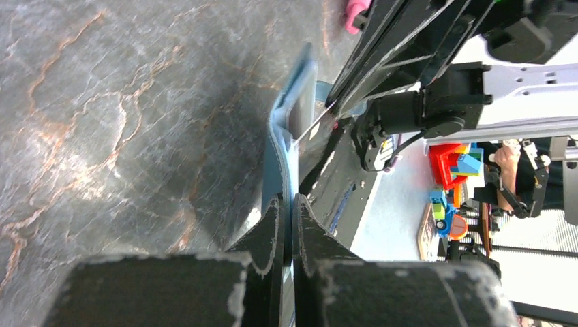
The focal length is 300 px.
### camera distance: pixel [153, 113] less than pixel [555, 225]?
Yes

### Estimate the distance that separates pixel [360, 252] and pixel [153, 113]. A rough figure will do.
0.33 metres

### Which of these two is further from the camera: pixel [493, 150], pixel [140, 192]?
Pixel [493, 150]

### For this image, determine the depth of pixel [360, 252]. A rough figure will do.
0.40 metres

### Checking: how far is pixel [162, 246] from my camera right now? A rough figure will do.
0.18 metres

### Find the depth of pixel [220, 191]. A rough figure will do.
0.21 metres

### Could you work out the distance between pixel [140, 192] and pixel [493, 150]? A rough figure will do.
1.53 metres

